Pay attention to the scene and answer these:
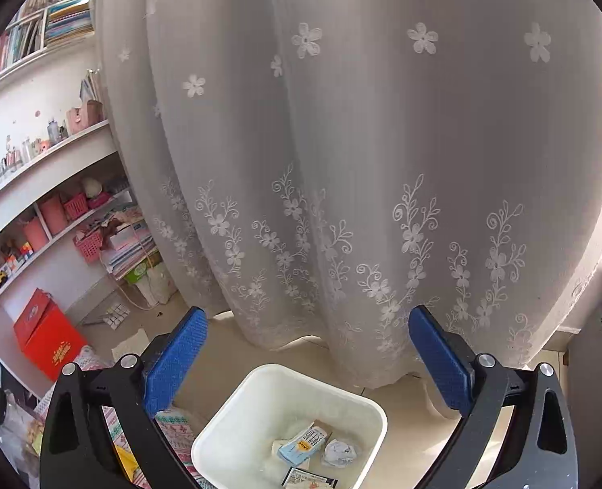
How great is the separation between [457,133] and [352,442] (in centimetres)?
55.2

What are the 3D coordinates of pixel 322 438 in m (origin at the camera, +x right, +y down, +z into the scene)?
(0.041, 0.409, 0.405)

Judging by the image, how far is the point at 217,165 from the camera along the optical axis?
1.240 ft

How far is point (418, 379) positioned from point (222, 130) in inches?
26.46

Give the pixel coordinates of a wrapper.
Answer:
(310,481)

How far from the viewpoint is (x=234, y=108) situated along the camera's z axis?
0.333 m

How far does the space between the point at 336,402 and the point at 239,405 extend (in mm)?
148

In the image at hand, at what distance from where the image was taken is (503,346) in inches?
8.19

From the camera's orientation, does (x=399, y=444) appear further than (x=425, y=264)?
Yes

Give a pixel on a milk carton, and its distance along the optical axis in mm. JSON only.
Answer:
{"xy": [305, 444], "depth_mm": 381}

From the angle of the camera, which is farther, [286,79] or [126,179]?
[126,179]

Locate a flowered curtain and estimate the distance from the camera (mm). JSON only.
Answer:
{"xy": [370, 158], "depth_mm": 235}

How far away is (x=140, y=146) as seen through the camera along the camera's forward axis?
1.571 ft

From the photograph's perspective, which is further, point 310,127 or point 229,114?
point 229,114

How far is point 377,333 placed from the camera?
14.39 inches

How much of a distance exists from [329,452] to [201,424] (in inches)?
11.33

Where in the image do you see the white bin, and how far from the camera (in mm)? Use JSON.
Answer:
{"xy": [228, 433], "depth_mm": 297}

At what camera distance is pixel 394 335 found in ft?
1.246

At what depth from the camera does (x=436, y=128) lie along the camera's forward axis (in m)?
0.220

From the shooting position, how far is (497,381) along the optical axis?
1.93 inches

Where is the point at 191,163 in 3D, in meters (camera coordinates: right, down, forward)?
(-0.184, -0.134, 0.373)
